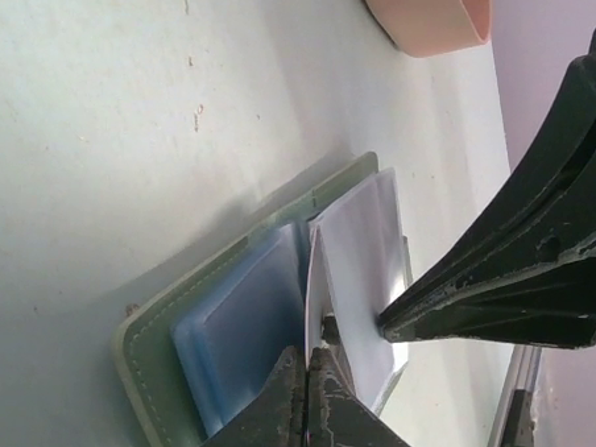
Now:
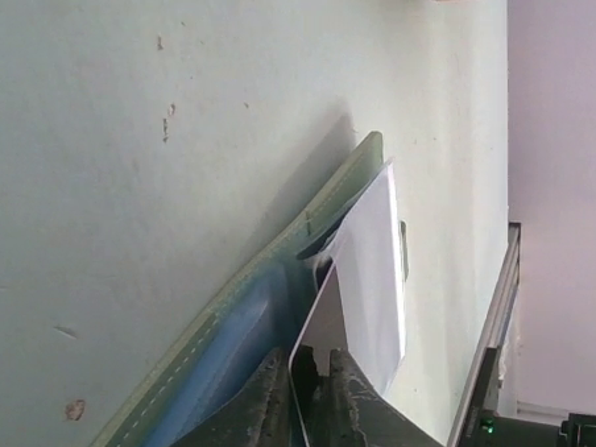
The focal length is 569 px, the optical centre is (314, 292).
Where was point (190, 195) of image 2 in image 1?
[216, 174]
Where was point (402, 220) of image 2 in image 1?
[405, 235]
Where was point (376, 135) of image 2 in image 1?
[371, 154]
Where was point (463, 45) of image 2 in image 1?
[452, 103]
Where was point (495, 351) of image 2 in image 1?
[523, 393]
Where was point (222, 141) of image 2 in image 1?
[239, 139]
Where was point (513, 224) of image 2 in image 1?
hidden
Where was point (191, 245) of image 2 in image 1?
[219, 212]
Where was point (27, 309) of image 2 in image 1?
[101, 225]
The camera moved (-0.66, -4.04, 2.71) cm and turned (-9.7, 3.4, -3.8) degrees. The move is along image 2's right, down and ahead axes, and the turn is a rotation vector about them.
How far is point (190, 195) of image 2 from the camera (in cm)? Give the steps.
Same point in image 1: (216, 174)
Lens distortion: small
With the camera's turn undone = (216, 174) rotated by (9.7, -3.4, 3.8) degrees = (187, 59)
Shift in y = 59 - 195 = -136 px
Pixels from centre = 59 - 292 = -233 px
Depth = (focal length × move down - pixels from centre × move ahead) / shift = (569 × (-4.04) - (-233) × 2.71) / (-136) = (-2298.76 - (-631.43)) / (-136) = -1667.33 / (-136) = 12.3 cm
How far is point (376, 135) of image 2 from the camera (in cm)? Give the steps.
Same point in image 1: (371, 154)
Lens distortion: small
With the camera's turn undone = (371, 154) rotated by (9.7, -3.4, 3.8) degrees = (352, 51)
Shift in y = 51 - 135 = -84 px
Pixels from centre = 51 - 292 = -241 px
Depth = (focal length × move down - pixels from centre × move ahead) / shift = (569 × (-4.04) - (-241) × 2.71) / (-84) = (-2298.76 - (-653.11)) / (-84) = -1645.65 / (-84) = 19.6 cm
